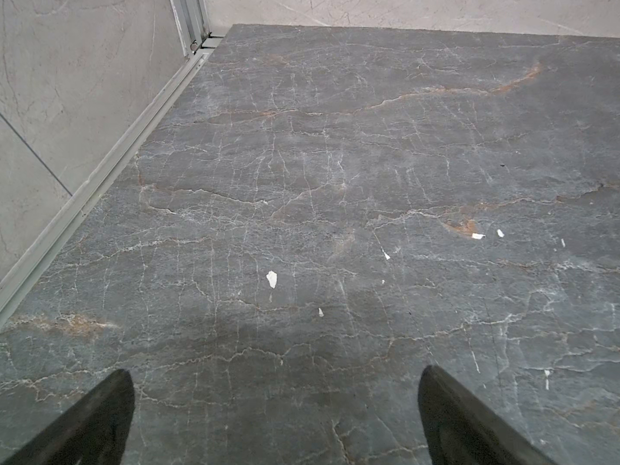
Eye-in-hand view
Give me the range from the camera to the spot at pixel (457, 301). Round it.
The depth is 17 centimetres.
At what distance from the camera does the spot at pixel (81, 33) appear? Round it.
Estimated at 25 centimetres.
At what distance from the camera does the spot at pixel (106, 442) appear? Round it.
I'd say 8 centimetres.
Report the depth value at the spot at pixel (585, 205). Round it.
Estimated at 21 centimetres.
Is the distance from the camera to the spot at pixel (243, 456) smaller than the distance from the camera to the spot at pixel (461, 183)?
yes
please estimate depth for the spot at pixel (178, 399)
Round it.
Roughly 14 centimetres from the viewpoint.
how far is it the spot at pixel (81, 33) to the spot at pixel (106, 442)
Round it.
33 centimetres
